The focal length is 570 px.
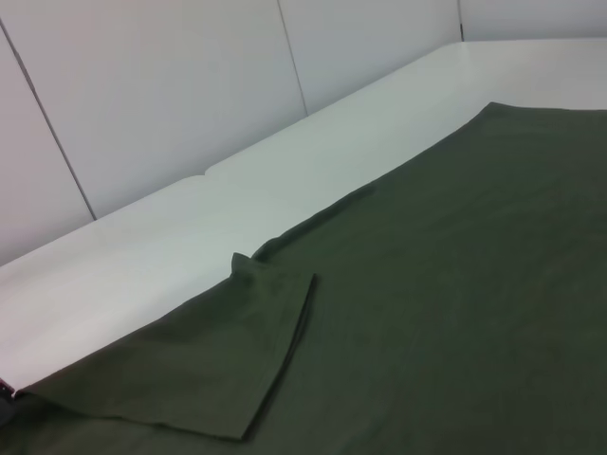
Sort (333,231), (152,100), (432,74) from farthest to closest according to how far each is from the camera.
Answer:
(432,74) → (152,100) → (333,231)

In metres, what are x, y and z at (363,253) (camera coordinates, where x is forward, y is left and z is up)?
(0.524, -0.050, -0.022)

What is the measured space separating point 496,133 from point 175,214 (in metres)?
0.409

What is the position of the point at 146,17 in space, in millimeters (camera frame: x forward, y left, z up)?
(782, 219, 286)

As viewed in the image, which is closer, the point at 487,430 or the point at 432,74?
the point at 487,430

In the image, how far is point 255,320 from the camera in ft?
1.547

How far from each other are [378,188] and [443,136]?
0.474 ft

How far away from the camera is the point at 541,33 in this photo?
0.982 m

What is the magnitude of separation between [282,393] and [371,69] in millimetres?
771

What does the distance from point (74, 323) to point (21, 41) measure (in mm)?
373

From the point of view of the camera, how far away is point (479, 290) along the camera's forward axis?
43.2 cm

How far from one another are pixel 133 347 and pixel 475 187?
14.10 inches

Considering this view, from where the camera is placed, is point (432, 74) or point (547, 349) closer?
point (547, 349)

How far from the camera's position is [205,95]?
86.3 centimetres

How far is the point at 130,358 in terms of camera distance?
46.7 centimetres

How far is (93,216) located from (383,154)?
0.415 metres

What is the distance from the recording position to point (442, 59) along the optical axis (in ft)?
3.420

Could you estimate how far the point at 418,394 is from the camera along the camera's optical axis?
356 mm

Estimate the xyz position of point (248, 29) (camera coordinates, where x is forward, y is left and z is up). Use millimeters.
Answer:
(874, 90, 302)

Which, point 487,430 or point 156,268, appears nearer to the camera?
point 487,430

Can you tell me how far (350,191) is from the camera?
0.655 m

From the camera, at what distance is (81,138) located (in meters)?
0.777

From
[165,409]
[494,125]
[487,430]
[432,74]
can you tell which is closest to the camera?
[487,430]
